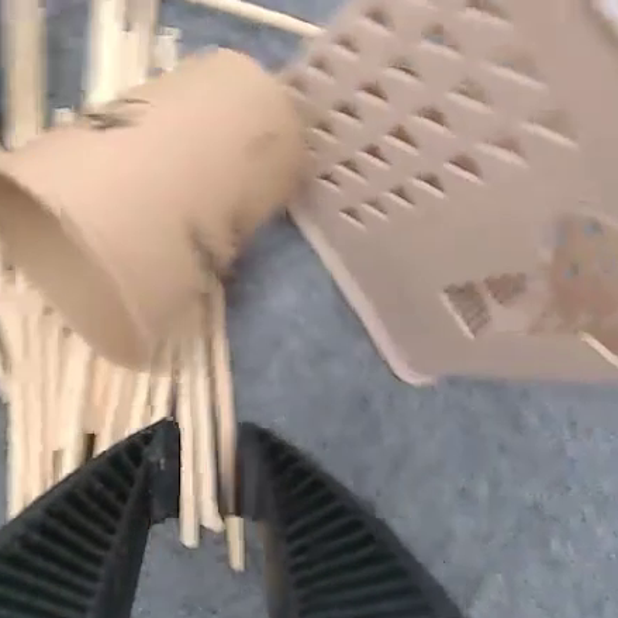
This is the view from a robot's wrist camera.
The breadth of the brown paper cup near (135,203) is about 5.6 cm.
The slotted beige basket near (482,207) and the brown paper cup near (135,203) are 10.0 cm apart.
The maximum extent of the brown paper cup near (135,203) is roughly 9.8 cm.
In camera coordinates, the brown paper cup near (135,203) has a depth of 15.9 cm.
